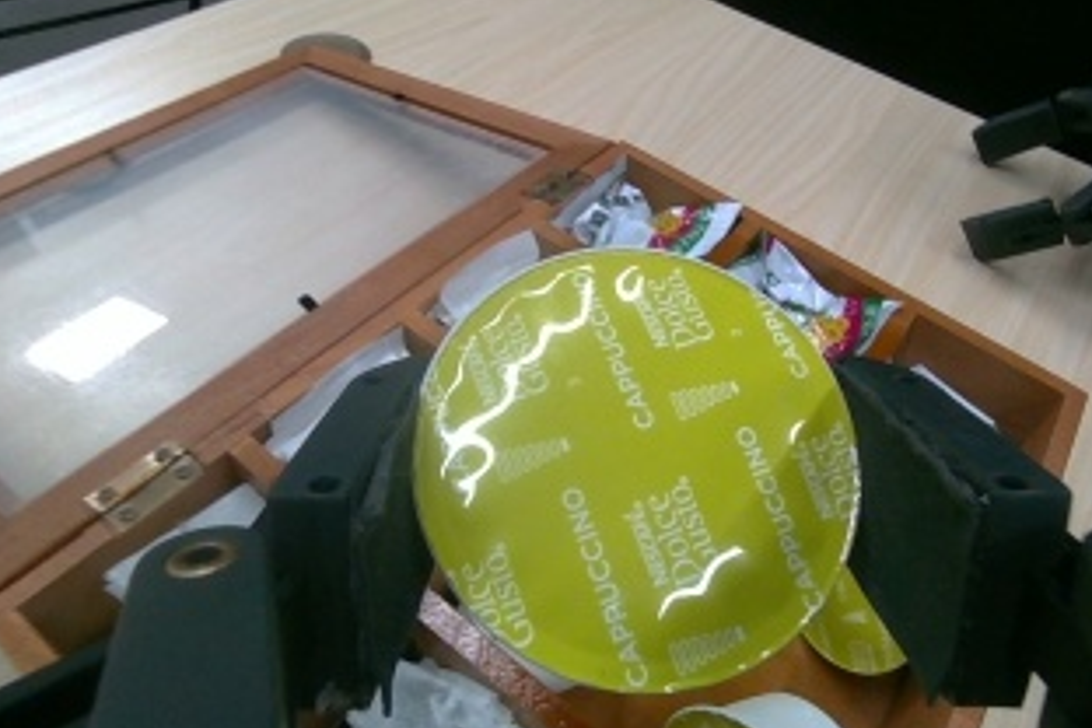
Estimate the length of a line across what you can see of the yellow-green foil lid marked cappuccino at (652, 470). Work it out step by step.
True span ~ 5.0 cm
Edges: (418, 470), (855, 470)
Span in pixels = 855 - 418 = 437 px
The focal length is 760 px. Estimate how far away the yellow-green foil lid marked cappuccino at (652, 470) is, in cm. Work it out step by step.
Depth = focal length * true span / span in pixels = 760 * 5.0 / 437 = 8.7 cm
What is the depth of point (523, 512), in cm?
8.5
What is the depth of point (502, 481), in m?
0.09
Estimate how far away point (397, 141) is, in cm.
35.7
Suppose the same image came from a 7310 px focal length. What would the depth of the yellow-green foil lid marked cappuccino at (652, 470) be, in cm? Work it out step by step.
Depth = focal length * true span / span in pixels = 7310 * 5.0 / 437 = 83.6 cm
